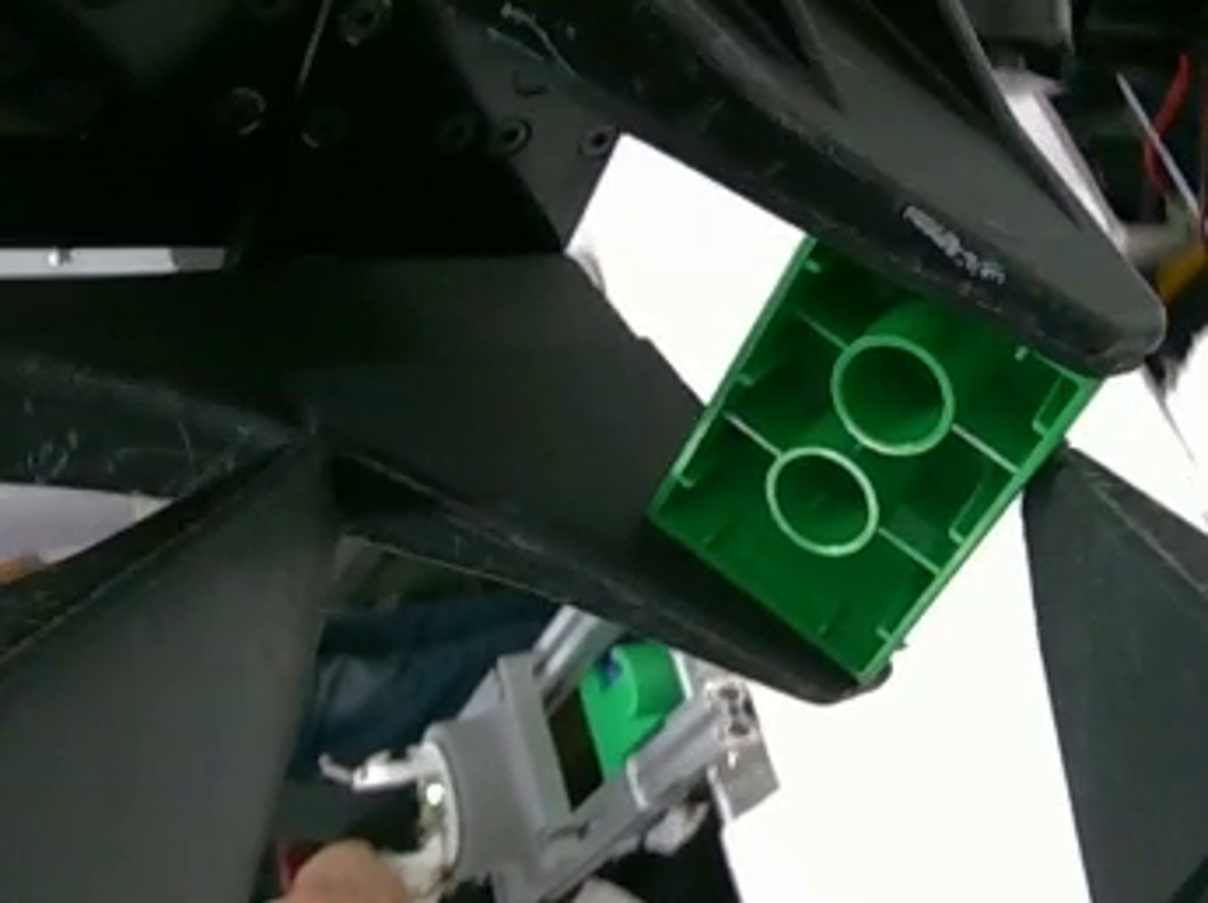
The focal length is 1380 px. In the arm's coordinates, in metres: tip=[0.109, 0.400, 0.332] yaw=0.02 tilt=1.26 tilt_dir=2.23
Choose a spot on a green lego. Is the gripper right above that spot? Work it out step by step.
Green lego: pixel (873, 432)
Going straight down, the gripper lands at: (684, 474)
Gap right in the picture: about 0.021 m
Gap up in the picture: about 0.006 m
Picture right, in the arm's axes = (cos(yaw), sin(yaw)) = (cos(0.02), sin(0.02)) = (1.000, 0.020)
Picture up, in the arm's axes = (-sin(yaw), cos(yaw)) = (-0.020, 1.000)
Move = gap right * picture right + gap up * picture up = 0.021 * (1.000, 0.020) + 0.006 * (-0.020, 1.000) = (0.021, 0.006) m
Goal = tip + move = (0.109, 0.400) + (0.021, 0.006) = (0.130, 0.406) m
Length of the move = sqrt(0.021^2 + 0.006^2) = 0.022 m
Lined up (within 0.02 m)? 0.022 >= 0.02, so no
